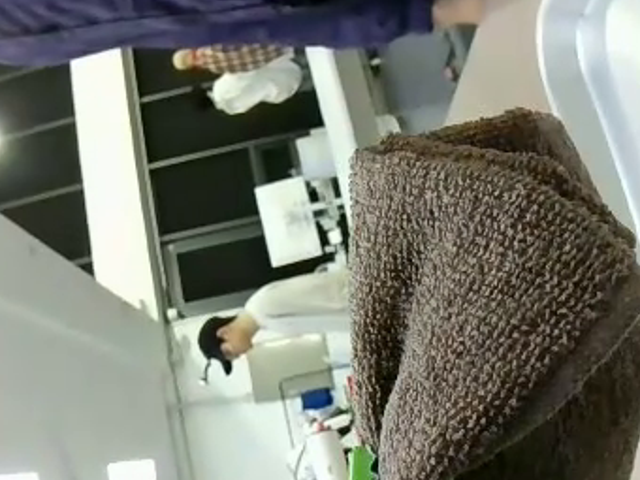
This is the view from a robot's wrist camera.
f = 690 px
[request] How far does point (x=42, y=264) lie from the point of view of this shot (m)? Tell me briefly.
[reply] That's 3.73 meters.
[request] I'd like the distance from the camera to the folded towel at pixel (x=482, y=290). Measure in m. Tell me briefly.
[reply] It's roughly 0.12 meters from the lens.
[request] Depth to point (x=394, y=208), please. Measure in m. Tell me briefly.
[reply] Looks like 0.13 meters.
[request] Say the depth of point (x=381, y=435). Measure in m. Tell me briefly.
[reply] I'd estimate 0.13 meters.
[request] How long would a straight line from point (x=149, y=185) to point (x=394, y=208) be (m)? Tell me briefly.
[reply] Roughly 5.75 meters in a straight line.
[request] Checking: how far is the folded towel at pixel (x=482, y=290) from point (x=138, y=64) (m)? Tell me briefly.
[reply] About 6.21 meters apart.
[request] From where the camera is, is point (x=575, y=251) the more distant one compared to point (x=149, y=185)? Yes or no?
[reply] no
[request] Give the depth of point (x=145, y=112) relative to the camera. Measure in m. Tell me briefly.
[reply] Estimated at 5.95 meters.
